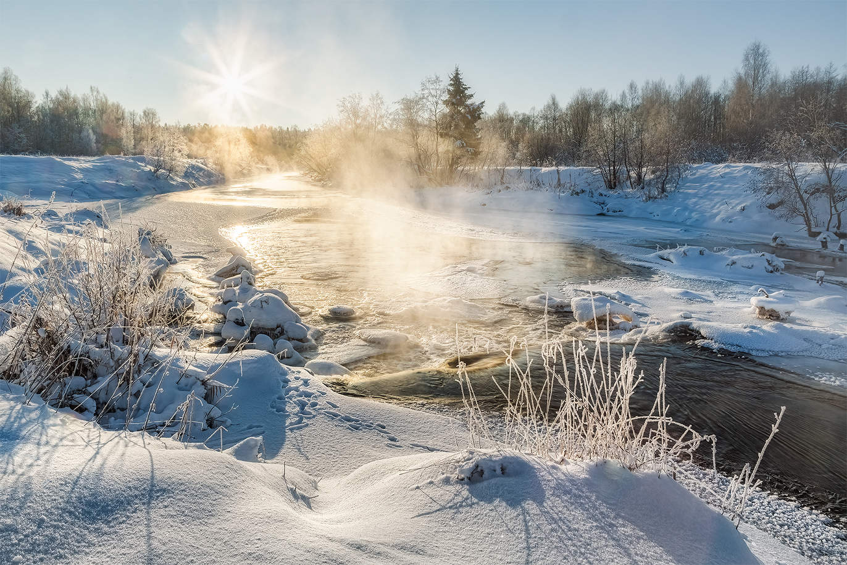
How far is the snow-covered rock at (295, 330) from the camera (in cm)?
630.5
